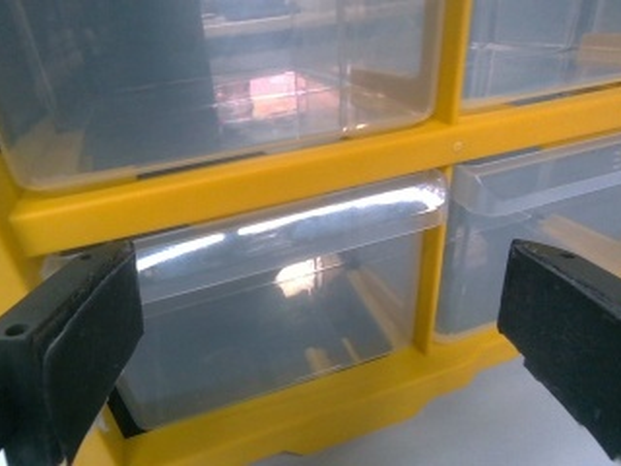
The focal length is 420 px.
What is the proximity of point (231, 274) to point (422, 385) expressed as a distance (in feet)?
0.32

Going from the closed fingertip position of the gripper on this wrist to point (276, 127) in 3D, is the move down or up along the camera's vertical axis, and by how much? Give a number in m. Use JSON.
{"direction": "up", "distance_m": 0.036}

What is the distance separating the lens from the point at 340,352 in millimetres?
164

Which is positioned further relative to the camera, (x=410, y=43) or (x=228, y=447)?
(x=228, y=447)

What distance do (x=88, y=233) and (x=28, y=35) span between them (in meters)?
0.05

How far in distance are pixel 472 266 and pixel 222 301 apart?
9.7cm

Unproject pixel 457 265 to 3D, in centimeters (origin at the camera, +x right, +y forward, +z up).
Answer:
(5.5, 16.2, -1.2)

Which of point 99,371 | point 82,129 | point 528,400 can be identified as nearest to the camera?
point 99,371

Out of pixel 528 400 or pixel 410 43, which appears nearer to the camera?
pixel 410 43

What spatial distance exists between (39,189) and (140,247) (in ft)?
0.09

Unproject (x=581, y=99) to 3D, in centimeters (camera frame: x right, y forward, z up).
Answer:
(9.0, 14.6, 4.4)

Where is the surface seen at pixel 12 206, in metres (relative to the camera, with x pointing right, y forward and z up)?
(-0.069, 0.092, 0.006)

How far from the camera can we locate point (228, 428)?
0.487ft

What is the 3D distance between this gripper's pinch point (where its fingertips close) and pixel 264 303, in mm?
38

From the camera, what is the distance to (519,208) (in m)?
0.14

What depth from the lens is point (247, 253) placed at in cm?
11.5

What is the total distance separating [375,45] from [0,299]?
4.48 inches

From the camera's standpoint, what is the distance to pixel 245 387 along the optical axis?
0.15 meters

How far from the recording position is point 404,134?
4.90 inches

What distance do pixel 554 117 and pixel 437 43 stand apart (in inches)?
2.00

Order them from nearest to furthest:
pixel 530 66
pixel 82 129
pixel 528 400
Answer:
pixel 82 129 → pixel 530 66 → pixel 528 400

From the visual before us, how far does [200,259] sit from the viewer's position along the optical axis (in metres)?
0.11

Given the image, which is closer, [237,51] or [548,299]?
[548,299]

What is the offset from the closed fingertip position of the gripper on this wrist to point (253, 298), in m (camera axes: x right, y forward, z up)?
(-0.020, 0.027, -0.014)

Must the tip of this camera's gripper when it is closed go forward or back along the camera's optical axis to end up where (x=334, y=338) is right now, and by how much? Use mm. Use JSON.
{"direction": "forward", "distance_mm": 46}

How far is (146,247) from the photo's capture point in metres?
0.11

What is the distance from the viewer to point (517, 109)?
0.14 metres
